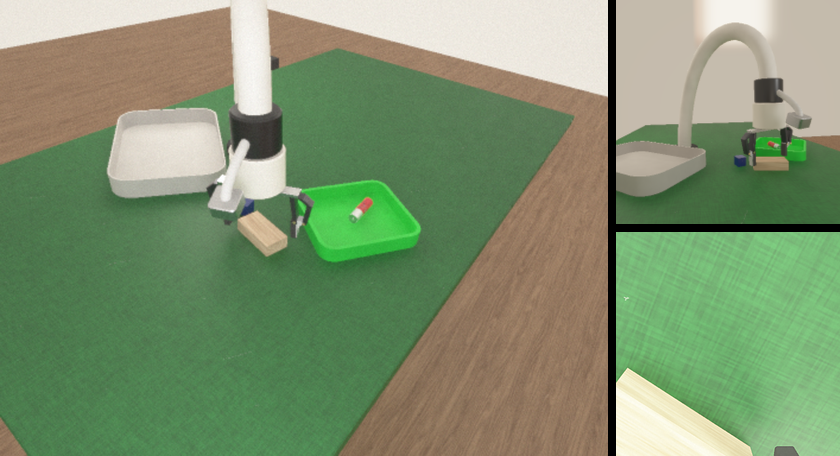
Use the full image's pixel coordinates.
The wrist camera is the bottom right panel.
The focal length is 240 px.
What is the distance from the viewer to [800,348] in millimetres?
130

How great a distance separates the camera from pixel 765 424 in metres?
0.141

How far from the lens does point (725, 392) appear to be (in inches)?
5.20

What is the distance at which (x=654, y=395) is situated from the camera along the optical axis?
0.385 ft

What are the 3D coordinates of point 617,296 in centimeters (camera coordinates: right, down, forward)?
(-5.4, -2.3, 11.1)

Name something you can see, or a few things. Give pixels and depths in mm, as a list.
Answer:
- block (660,436): 110 mm

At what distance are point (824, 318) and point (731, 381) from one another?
5.6cm

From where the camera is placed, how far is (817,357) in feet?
0.435

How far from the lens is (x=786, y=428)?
14.3cm

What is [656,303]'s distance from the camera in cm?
11.4

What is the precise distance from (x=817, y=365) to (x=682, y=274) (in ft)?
0.276

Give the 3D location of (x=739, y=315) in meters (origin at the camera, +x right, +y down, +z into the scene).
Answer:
(0.005, -0.014, 0.121)

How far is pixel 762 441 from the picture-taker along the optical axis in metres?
0.144
